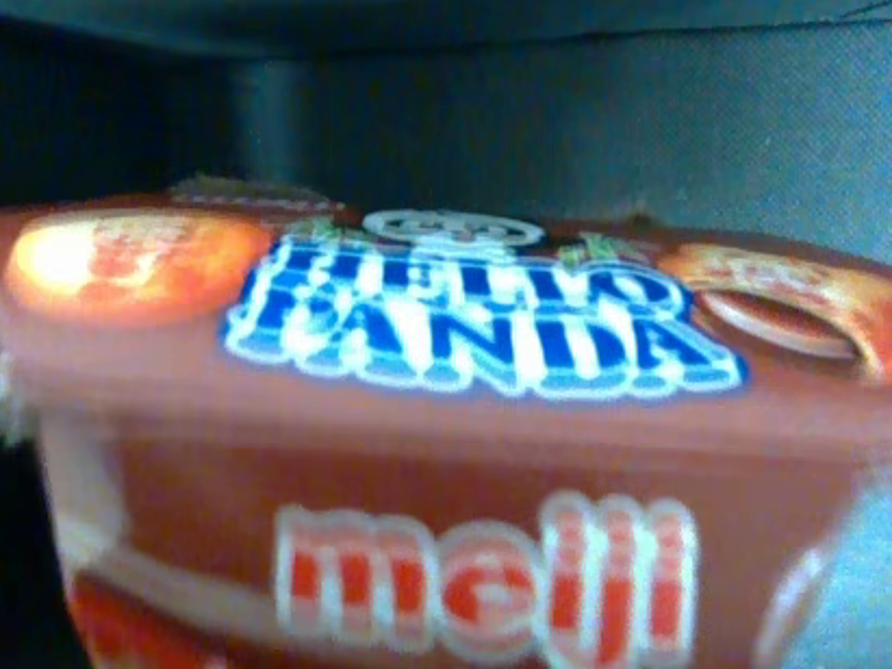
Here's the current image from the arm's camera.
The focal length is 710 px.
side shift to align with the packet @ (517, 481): Right: 12 millimeters.
